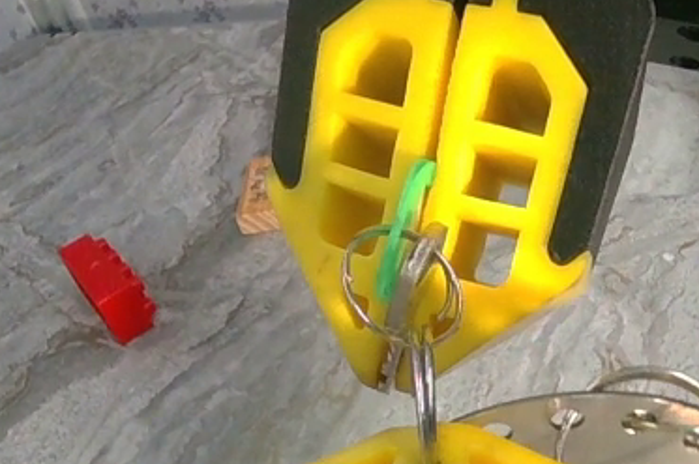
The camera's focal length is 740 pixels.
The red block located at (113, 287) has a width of 0.028 meters.
